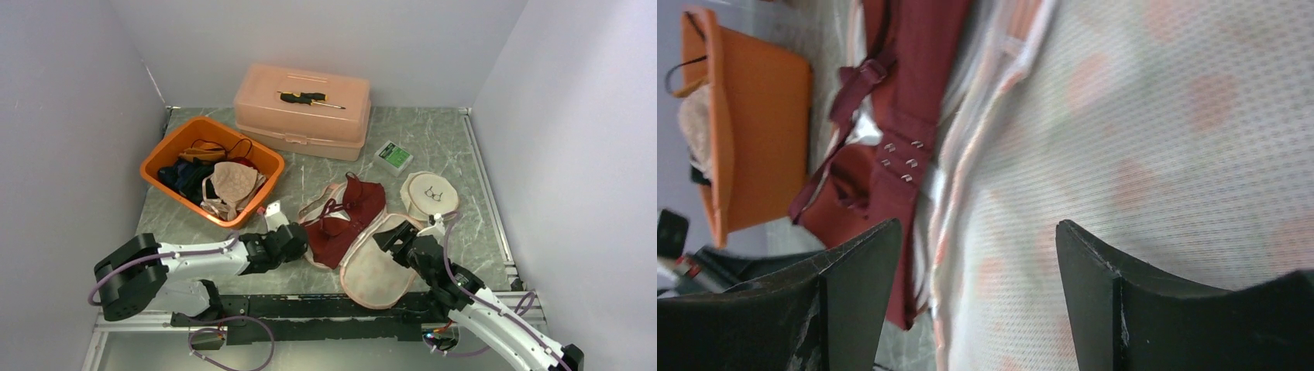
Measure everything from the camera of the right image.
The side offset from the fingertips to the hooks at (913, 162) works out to 5.0 centimetres left.
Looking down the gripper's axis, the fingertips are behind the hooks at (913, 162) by 8.2 centimetres.
